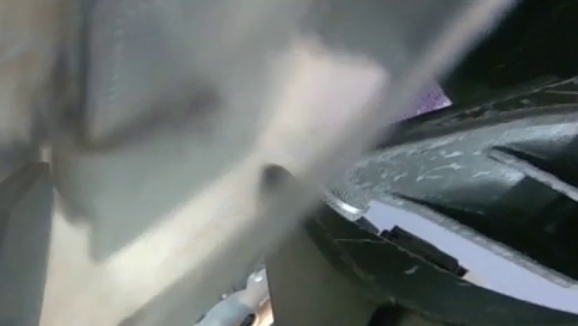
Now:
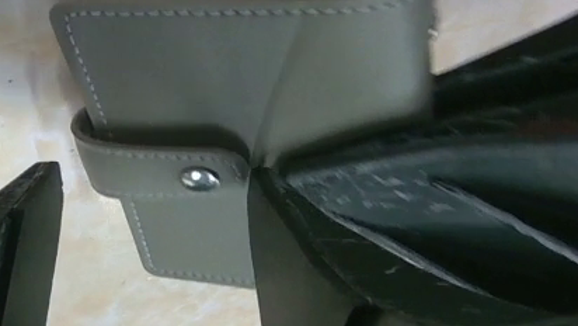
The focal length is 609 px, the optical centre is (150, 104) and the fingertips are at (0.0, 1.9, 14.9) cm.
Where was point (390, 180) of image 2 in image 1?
[453, 153]
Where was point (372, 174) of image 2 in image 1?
[440, 149]
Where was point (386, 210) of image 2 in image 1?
[432, 181]
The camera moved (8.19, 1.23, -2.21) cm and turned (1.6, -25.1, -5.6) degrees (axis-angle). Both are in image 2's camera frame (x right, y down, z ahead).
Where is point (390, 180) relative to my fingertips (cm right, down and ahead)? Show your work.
In image 1: (453, 153)
Lens distortion: small
Corrected for the turn = (453, 153) rotated by (-1.6, 25.1, 5.6) degrees = (907, 255)
Disparity in x = 907 - 390 = 517 px
Pixels from centre = 907 - 150 = 757 px
Depth = (focal length * move right - pixels from centre * move ahead) / disparity = (609 * 8.19 - 757 * (-2.21)) / 517 = (4987.71 - (-1672.97)) / 517 = 6660.68 / 517 = 12.9 cm
Right of the camera = (x - centre x) * depth / focal length = (390 - 150) * 12.9 / 609 = 5.1 cm
Down from the camera = (y - centre y) * depth / focal length = (180 - 104) * 12.9 / 609 = 1.6 cm
Offset = (right, down, depth) - fingertips = (5.1, 1.6, 12.9) - (0.0, 1.9, 14.9) = (5.1, -0.3, -2.0) cm
If I closed now, would that point be between the fingertips? no
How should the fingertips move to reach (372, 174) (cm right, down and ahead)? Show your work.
In image 1: (440, 149)
Lens distortion: small
Corrected for the turn = (440, 149) rotated by (-1.6, 25.1, 5.6) degrees = (881, 246)
Disparity in x = 881 - 372 = 509 px
Pixels from centre = 881 - 150 = 731 px
Depth = (focal length * move right - pixels from centre * move ahead) / disparity = (609 * 8.19 - 731 * (-2.21)) / 509 = (4987.71 - (-1615.51)) / 509 = 6603.22 / 509 = 13.0 cm
Right of the camera = (x - centre x) * depth / focal length = (372 - 150) * 13.0 / 609 = 4.7 cm
Down from the camera = (y - centre y) * depth / focal length = (174 - 104) * 13.0 / 609 = 1.5 cm
Offset = (right, down, depth) - fingertips = (4.7, 1.5, 13.0) - (0.0, 1.9, 14.9) = (4.7, -0.4, -1.9) cm
If I closed now, would that point be between the fingertips? maybe
